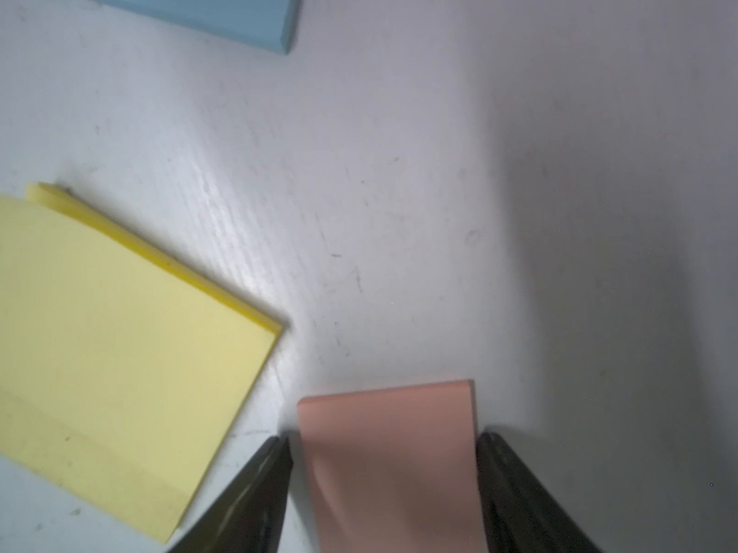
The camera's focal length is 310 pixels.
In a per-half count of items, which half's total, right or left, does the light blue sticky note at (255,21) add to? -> left
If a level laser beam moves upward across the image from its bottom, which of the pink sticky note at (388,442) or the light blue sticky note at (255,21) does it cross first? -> the pink sticky note
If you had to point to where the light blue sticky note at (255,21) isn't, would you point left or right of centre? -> right
